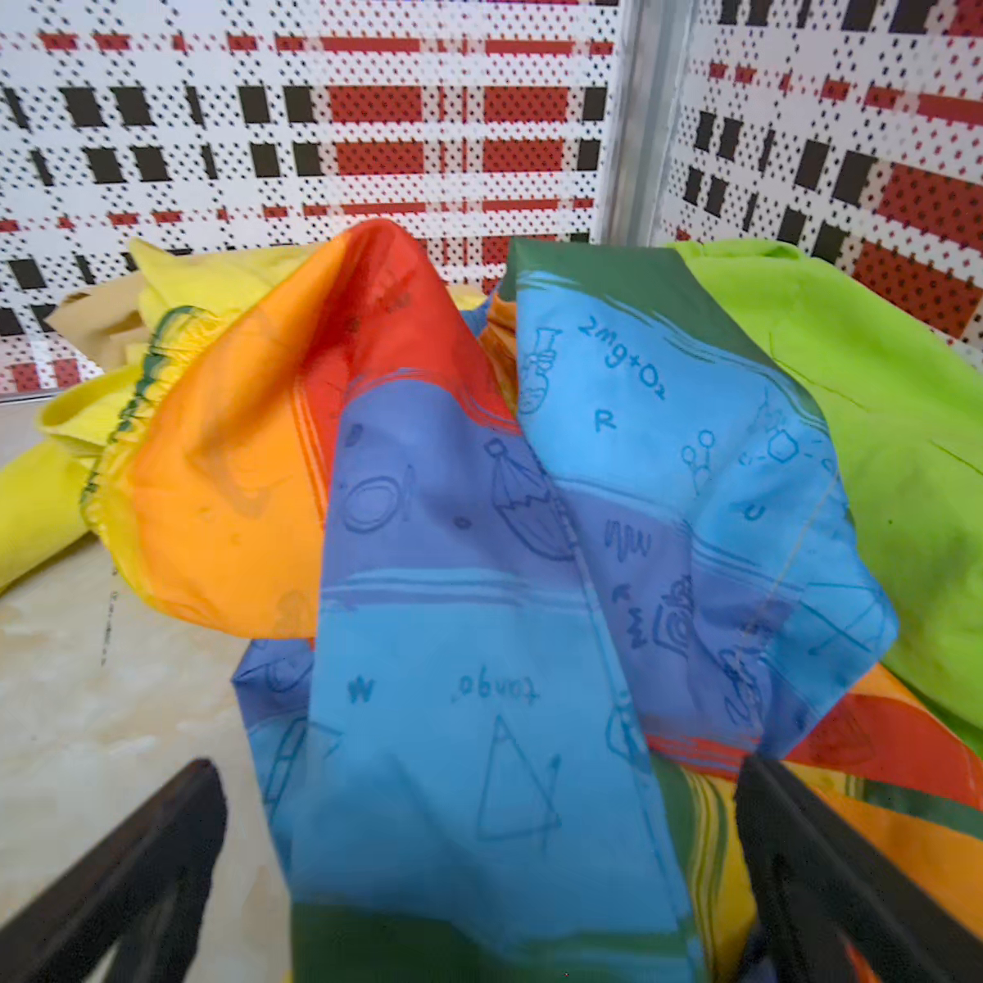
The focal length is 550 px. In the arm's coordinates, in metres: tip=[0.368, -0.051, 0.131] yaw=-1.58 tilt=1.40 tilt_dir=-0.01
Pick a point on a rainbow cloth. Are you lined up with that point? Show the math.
Rainbow cloth: pixel (457, 596)
Spot straight below the gripper: (479, 795)
Gap right in the image ≈ -0.005 m
Gap up in the image ≈ 0.026 m
Image right, in the arm's axes = (cos(yaw), sin(yaw)) = (cos(-1.58), sin(-1.58)) = (-0.009, -1.000)
Image up, in the arm's axes = (-sin(yaw), cos(yaw)) = (1.000, -0.009)
Move = gap right · image right + gap up · image up = -0.005 · (-0.009, -1.000) + 0.026 · (1.000, -0.009) = (0.026, 0.005) m
Goal = tip + move = (0.368, -0.051) + (0.026, 0.005) = (0.394, -0.046) m
Length of the move = √(0.026² + 0.005²) = 0.026 m
Lined up (within 0.02 m)? 0.026 ≥ 0.02, so no
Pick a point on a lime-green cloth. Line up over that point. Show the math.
Lime-green cloth: pixel (924, 476)
Spot straight below the gripper: (479, 795)
Gap right in the image ≈ 0.139 m
Gap up in the image ≈ 0.092 m
Image right, in the arm's axes = (cos(yaw), sin(yaw)) = (cos(-1.58), sin(-1.58)) = (-0.009, -1.000)
Image up, in the arm's axes = (-sin(yaw), cos(yaw)) = (1.000, -0.009)
Move = gap right · image right + gap up · image up = 0.139 · (-0.009, -1.000) + 0.092 · (1.000, -0.009) = (0.091, -0.140) m
Goal = tip + move = (0.368, -0.051) + (0.091, -0.140) = (0.459, -0.191) m
Length of the move = √(0.091² + (-0.140)²) = 0.167 m
Lined up already (within 0.02 m)? 0.167 ≥ 0.02, so no
